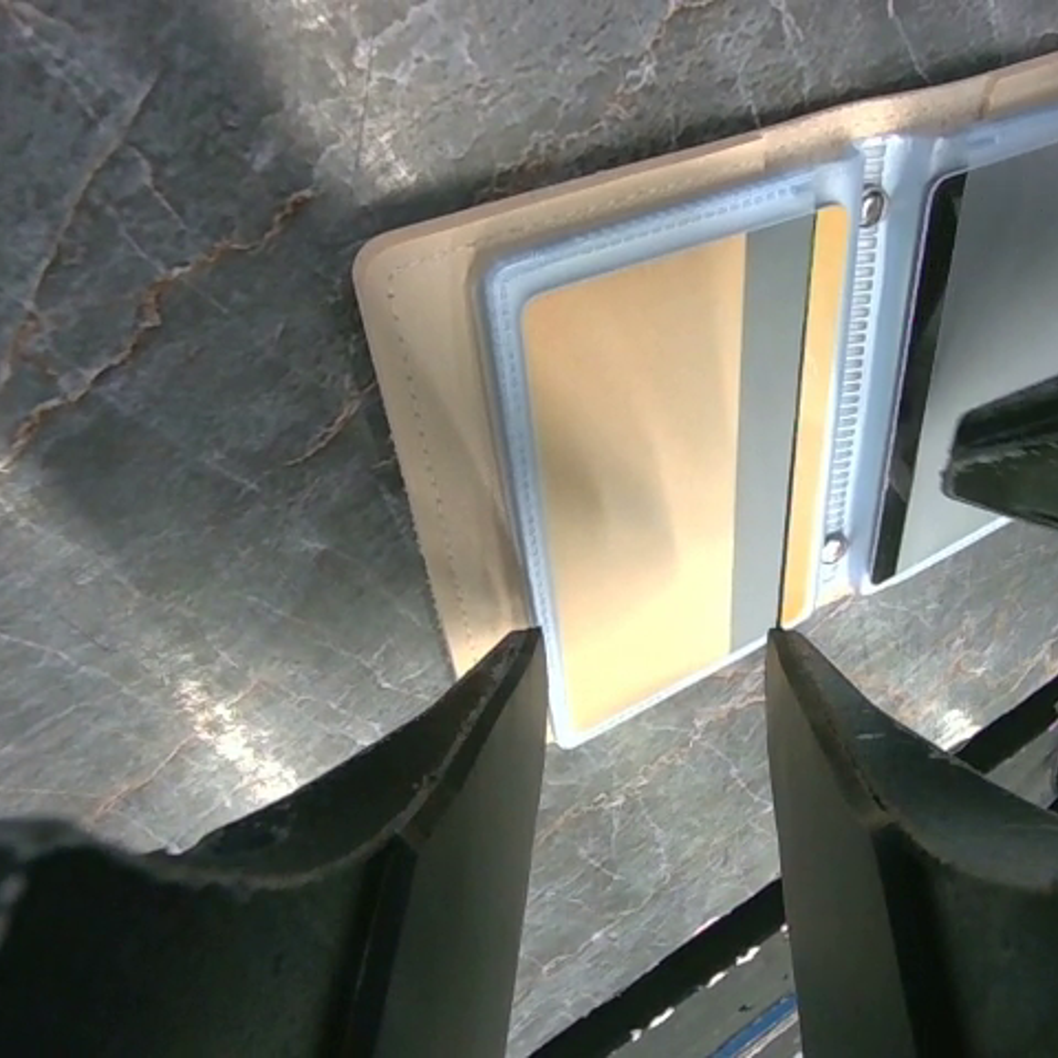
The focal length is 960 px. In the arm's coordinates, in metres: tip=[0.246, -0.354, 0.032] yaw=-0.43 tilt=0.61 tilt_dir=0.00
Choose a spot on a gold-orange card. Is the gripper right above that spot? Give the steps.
Gold-orange card: at (644, 463)
Where the gripper would land: (598, 587)
Offset right in the picture ≈ 0.009 m
Offset up in the picture ≈ 0.022 m
Picture right, in the arm's axes = (cos(yaw), sin(yaw)) = (cos(-0.43), sin(-0.43)) = (0.909, -0.417)
Picture up, in the arm's axes = (-sin(yaw), cos(yaw)) = (0.417, 0.909)
Move = offset right × picture right + offset up × picture up = 0.009 × (0.909, -0.417) + 0.022 × (0.417, 0.909) = (0.017, 0.016) m
New position = tip + move = (0.246, -0.354) + (0.017, 0.016) = (0.263, -0.338) m
Length of the move = √(0.017² + 0.016²) = 0.023 m
Lined up (within 0.02 m)? 0.023 ≥ 0.02, so no
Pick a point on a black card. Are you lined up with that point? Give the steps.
Black card: at (922, 353)
Where the gripper would land: (598, 587)
Offset right in the picture ≈ 0.067 m
Offset up in the picture ≈ 0.026 m
Picture right, in the arm's axes = (cos(yaw), sin(yaw)) = (cos(-0.43), sin(-0.43)) = (0.909, -0.417)
Picture up, in the arm's axes = (-sin(yaw), cos(yaw)) = (0.417, 0.909)
Move = offset right × picture right + offset up × picture up = 0.067 × (0.909, -0.417) + 0.026 × (0.417, 0.909) = (0.072, -0.004) m
New position = tip + move = (0.246, -0.354) + (0.072, -0.004) = (0.318, -0.358) m
Length of the move = √(0.072² + (-0.004)²) = 0.072 m
Lined up (within 0.02 m)? 0.072 ≥ 0.02, so no
